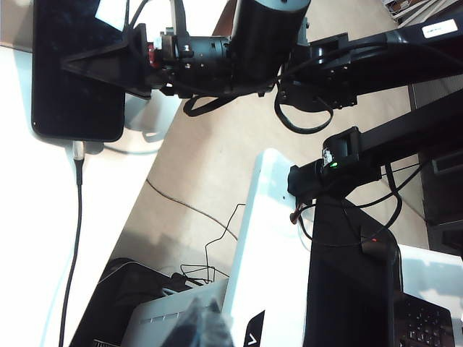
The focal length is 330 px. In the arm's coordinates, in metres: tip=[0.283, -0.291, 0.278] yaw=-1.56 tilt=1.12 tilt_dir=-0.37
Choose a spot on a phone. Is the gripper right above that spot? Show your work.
Phone: at (78, 108)
Spot straight below the gripper: (36, 327)
Offset right in the image ≈ -0.022 m, after correcting for the viewing angle (in raw pixels, the point is right of the landing spot)
Offset up in the image ≈ 0.193 m
Image right, in the arm's axes = (cos(yaw), sin(yaw)) = (cos(-1.56), sin(-1.56)) = (0.011, -1.000)
Image up, in the arm's axes = (-sin(yaw), cos(yaw)) = (1.000, 0.011)
Move = offset right × image right + offset up × image up = -0.022 × (0.011, -1.000) + 0.193 × (1.000, 0.011) = (0.193, 0.024) m
New position = tip + move = (0.283, -0.291) + (0.193, 0.024) = (0.476, -0.267) m
Distance to move = √(0.193² + 0.024²) = 0.194 m
Lined up (within 0.02 m)? 0.194 ≥ 0.02, so no
